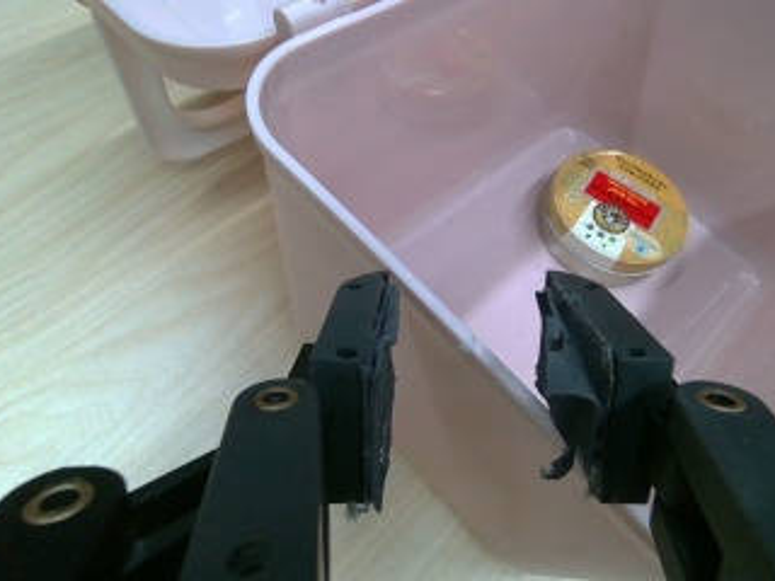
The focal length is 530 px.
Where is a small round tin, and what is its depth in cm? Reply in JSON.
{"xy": [613, 216], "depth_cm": 25.4}
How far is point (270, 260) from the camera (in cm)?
24.3
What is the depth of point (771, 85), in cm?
22.5
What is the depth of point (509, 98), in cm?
24.6
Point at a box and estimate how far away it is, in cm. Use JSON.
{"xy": [425, 105], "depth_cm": 20.3}
